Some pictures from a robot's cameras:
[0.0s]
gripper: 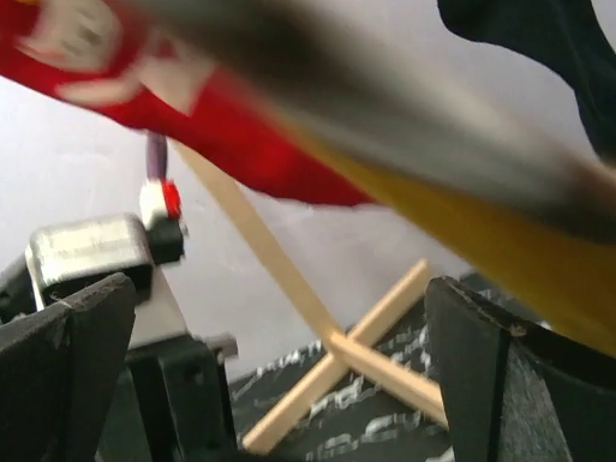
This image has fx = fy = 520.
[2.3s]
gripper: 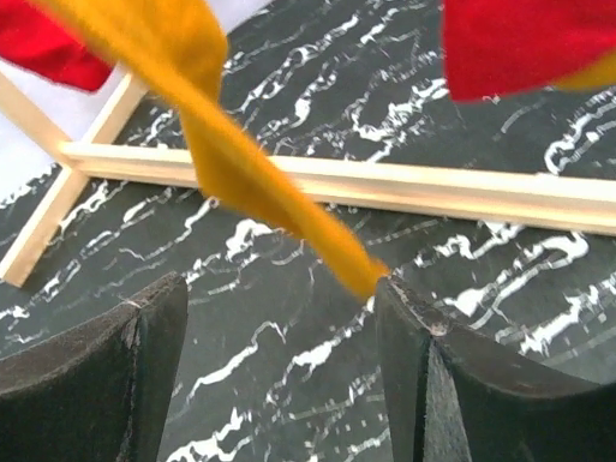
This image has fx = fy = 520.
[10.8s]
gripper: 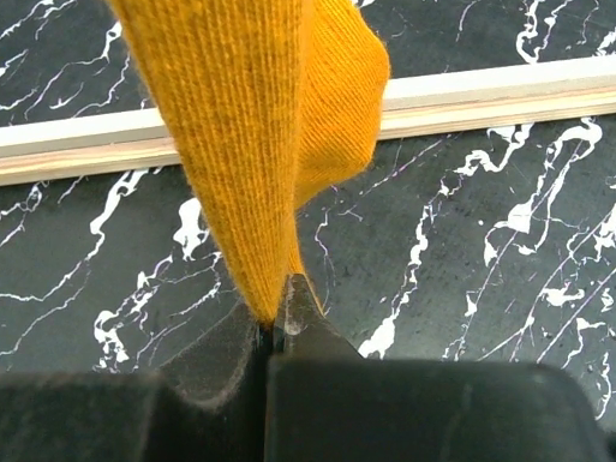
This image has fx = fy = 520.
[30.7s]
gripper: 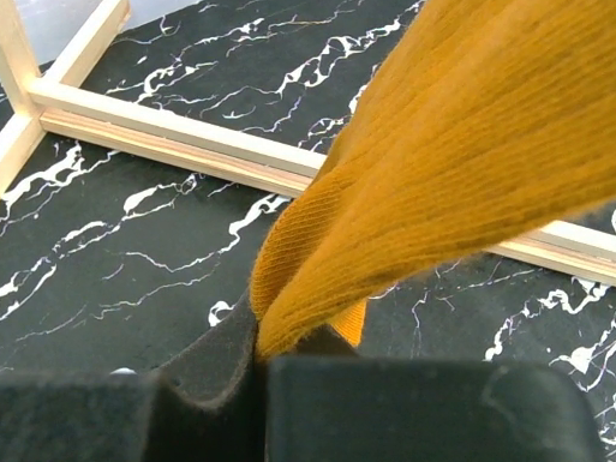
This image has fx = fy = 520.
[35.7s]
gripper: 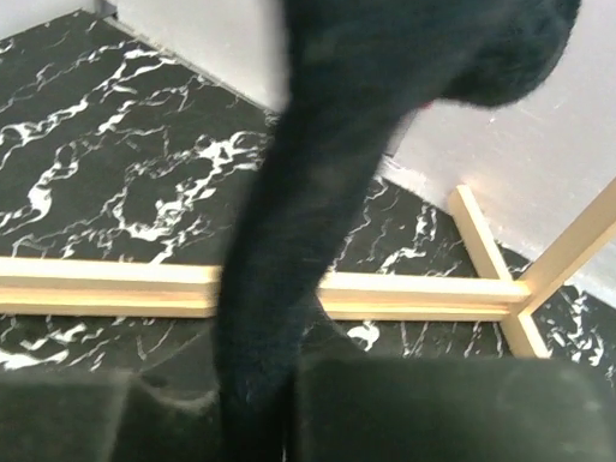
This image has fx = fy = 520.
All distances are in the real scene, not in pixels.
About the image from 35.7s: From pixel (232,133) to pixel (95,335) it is 243 millimeters.
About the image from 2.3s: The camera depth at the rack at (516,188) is 326 millimeters.
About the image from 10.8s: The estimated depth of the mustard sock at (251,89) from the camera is 67 millimeters.
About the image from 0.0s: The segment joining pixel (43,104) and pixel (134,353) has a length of 412 millimeters.
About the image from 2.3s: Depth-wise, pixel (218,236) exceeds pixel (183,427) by 80 millimeters.
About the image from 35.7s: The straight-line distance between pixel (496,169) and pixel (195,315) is 310 millimeters.
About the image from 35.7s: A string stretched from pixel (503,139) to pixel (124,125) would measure 343 millimeters.
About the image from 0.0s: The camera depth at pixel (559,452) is 74 millimeters.
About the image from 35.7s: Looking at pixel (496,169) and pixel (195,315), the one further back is pixel (496,169).
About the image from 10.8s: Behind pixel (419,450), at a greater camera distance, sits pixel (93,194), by 289 millimeters.
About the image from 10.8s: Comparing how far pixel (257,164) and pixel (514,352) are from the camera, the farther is pixel (514,352).
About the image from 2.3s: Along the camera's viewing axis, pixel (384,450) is 316 millimeters out.
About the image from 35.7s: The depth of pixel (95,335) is 330 millimeters.
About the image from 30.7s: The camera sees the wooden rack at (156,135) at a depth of 357 millimeters.
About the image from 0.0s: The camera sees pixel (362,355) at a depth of 489 millimeters.
